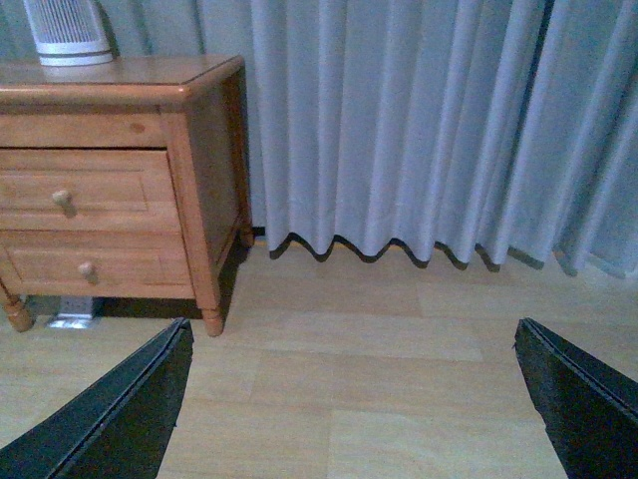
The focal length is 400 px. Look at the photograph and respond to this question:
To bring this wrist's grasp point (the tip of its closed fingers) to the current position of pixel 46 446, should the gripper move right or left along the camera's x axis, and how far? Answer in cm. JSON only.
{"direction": "left", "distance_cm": 5.0}

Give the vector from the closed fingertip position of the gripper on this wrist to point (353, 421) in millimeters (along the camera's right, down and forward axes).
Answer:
(50, 280, 575)

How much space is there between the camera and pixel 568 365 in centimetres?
8.2

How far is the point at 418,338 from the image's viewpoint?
84.7 centimetres

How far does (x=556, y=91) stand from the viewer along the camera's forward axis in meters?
0.81

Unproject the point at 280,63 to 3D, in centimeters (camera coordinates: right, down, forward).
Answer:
(-7.9, -37.2, 81.4)

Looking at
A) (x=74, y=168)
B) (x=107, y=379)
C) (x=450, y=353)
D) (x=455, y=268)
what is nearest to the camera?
(x=107, y=379)

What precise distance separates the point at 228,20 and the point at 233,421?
771 mm

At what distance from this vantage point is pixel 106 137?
0.60 metres

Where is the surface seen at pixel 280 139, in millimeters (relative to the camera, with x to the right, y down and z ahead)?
(-87, -236, 891)

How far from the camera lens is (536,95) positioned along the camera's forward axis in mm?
776

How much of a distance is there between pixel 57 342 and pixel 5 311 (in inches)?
4.62

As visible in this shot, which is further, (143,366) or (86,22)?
(86,22)

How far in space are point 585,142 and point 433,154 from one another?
11.92 inches

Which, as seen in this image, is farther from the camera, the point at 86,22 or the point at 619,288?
the point at 619,288

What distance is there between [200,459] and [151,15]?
84.2 cm

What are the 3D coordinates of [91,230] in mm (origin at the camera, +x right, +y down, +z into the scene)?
(-397, -25, 686)

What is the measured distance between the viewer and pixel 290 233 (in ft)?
3.74

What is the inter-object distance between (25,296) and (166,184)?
52.8cm

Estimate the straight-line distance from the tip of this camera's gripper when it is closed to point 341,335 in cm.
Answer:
77.3

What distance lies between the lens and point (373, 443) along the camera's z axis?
64.1cm

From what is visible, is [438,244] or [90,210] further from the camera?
[438,244]

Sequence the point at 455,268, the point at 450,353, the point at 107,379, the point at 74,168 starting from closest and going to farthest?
the point at 107,379 < the point at 74,168 < the point at 450,353 < the point at 455,268

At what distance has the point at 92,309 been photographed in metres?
0.87

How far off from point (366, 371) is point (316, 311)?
201 millimetres

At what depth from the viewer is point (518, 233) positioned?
3.158 ft

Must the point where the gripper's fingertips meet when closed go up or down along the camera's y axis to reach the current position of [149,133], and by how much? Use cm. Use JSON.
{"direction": "up", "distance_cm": 18.9}
